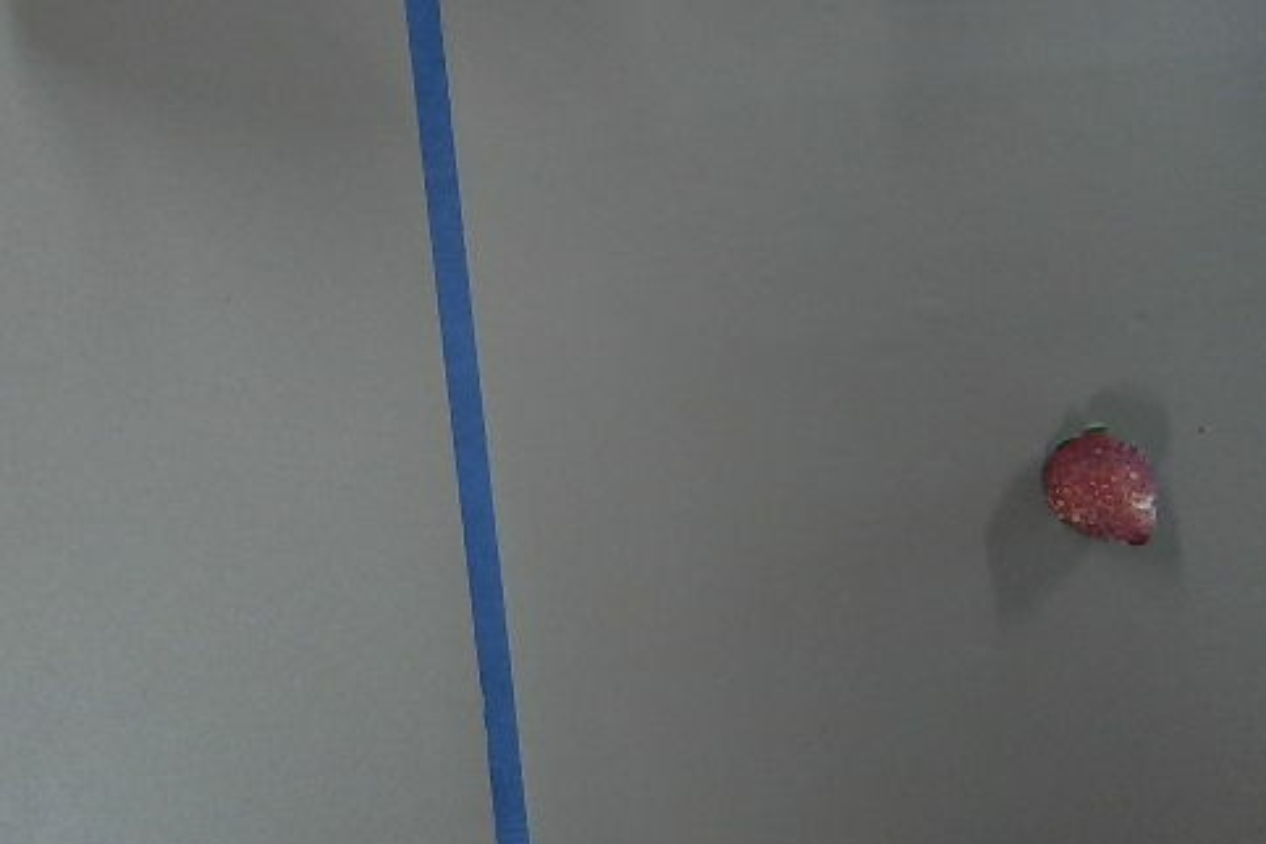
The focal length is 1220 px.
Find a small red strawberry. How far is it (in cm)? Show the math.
Position in the image: (1102, 483)
Edge pixels: (1078, 531), (1130, 446)
Span in the image = √((1130 - 1078)² + (531 - 446)²) = 100 px
Actual span ≈ 2.8 cm
Depth = focal length × actual span / span in the image = 1220 × 2.8 / 100 = 34.2 cm
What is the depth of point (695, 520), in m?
0.368
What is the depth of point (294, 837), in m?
0.369
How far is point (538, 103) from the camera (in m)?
0.357
